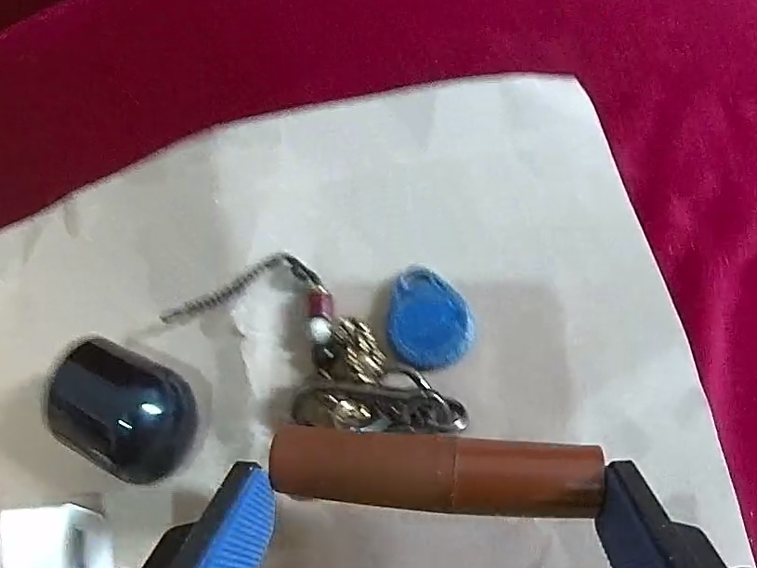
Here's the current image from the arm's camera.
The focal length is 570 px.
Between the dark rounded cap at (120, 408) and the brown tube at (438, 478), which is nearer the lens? The brown tube.
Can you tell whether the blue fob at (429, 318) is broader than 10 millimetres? Yes.
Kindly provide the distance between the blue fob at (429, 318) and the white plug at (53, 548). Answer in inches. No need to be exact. Approx. 5 inches.
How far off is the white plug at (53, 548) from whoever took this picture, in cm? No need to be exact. Approx. 13 centimetres.
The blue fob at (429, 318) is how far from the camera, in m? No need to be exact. Approx. 0.17 metres.
